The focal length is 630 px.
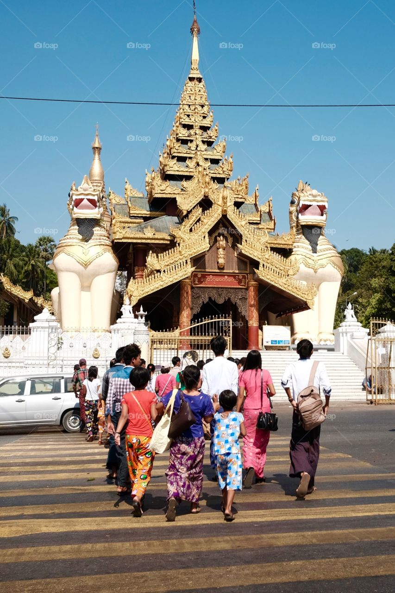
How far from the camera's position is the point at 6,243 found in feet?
182

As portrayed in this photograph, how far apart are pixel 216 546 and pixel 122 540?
2.51 ft

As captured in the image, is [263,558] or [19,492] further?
[19,492]

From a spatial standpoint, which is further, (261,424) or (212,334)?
(212,334)

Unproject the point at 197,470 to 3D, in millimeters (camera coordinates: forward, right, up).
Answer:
(5941, -4, -1649)

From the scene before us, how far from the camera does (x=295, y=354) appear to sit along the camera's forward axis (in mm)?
25609

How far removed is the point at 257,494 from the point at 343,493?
91 centimetres

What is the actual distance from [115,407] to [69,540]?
2328mm

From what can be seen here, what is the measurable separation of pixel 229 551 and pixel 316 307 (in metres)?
27.2

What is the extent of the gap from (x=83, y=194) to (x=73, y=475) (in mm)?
22976

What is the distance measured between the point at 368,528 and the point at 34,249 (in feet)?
192

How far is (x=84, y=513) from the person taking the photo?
19.5 feet

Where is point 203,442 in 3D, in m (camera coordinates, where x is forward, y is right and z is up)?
(6.15, 0.06, -1.43)

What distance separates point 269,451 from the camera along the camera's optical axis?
972 centimetres

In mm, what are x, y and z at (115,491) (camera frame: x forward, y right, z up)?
(6949, -907, -2159)

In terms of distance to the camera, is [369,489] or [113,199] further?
[113,199]

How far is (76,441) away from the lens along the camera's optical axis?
1132cm

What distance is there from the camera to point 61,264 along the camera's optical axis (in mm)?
28812

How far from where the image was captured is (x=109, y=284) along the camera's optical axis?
95.3ft

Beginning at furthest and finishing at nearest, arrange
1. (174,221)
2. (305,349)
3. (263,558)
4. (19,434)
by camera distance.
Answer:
(174,221), (19,434), (305,349), (263,558)

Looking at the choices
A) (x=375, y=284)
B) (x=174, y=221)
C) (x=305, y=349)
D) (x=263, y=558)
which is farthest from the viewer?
(x=375, y=284)

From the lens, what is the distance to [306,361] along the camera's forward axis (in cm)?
677

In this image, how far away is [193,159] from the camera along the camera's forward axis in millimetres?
34062
